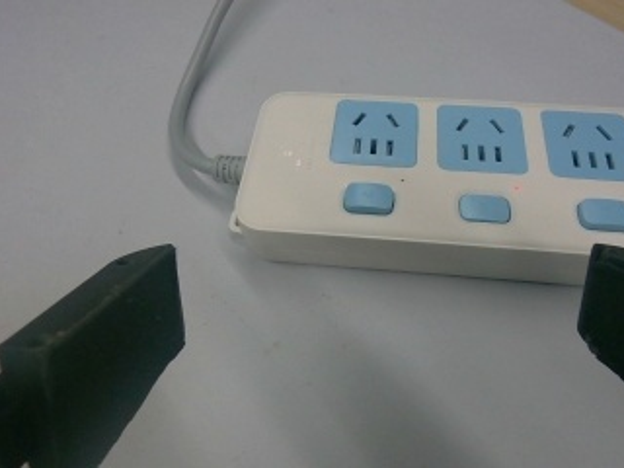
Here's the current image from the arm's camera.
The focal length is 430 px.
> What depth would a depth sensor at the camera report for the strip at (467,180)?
15.5 centimetres
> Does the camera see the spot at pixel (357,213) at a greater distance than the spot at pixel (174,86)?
no
